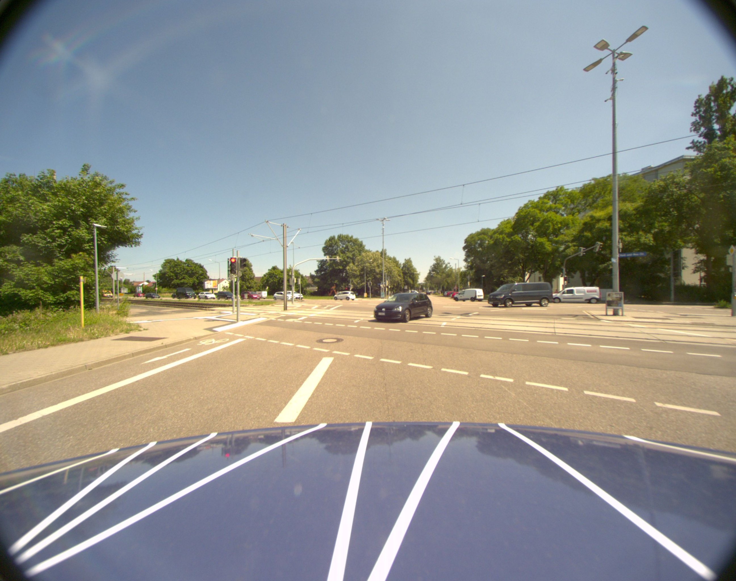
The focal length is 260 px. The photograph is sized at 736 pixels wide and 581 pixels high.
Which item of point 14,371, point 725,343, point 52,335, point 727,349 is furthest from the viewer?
point 52,335

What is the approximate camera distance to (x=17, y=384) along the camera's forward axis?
15.1ft

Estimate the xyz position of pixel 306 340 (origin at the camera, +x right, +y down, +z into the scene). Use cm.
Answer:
(-217, 162, 895)

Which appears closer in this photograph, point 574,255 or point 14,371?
point 14,371

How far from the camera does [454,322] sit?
43.2 ft

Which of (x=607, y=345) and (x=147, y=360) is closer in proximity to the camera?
(x=147, y=360)

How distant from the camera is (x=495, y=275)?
75.4 metres

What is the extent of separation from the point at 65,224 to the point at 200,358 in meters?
15.9

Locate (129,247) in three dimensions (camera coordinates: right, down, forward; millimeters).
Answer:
(-17945, -3414, 19322)

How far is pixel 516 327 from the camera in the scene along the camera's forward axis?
11.5 meters

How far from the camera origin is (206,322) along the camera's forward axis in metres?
13.4

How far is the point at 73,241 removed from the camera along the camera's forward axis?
48.5 feet

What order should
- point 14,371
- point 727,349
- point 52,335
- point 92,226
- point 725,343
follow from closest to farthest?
point 14,371 < point 727,349 < point 725,343 < point 52,335 < point 92,226

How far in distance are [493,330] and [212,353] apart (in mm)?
10166

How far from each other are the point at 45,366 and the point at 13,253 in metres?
14.7

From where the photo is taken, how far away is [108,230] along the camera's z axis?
1653 centimetres

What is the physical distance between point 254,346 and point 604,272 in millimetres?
40253

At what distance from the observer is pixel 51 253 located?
14231 mm

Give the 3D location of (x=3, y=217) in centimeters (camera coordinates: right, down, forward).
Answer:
(-1965, -407, 1389)

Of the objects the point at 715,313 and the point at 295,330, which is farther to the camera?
the point at 715,313

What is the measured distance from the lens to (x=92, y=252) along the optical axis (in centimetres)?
1572

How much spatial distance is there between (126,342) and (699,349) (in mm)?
16513

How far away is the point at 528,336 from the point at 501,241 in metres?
36.8
